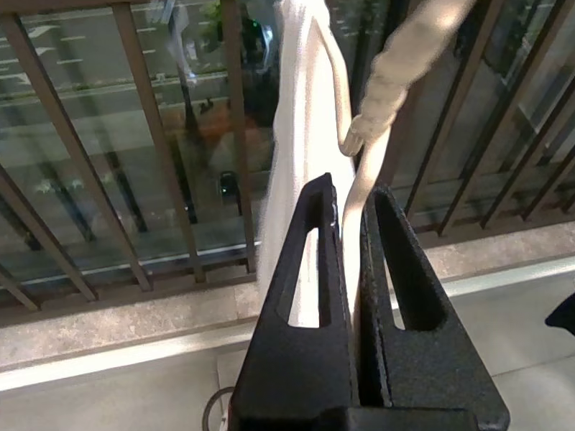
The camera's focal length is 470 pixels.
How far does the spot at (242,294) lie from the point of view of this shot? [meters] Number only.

1.20

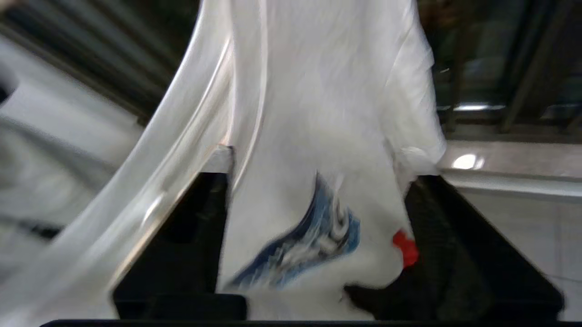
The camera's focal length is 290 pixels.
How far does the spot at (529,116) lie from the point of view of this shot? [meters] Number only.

0.76

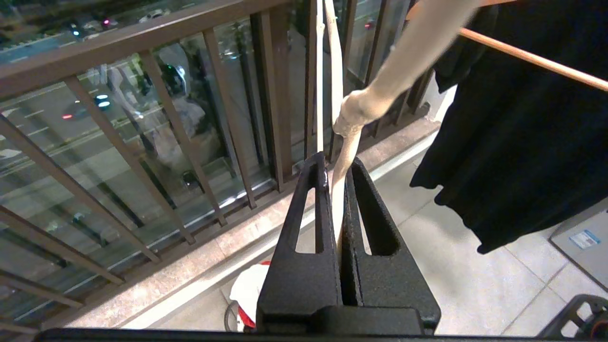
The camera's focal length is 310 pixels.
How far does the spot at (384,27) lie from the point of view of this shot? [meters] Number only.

0.98

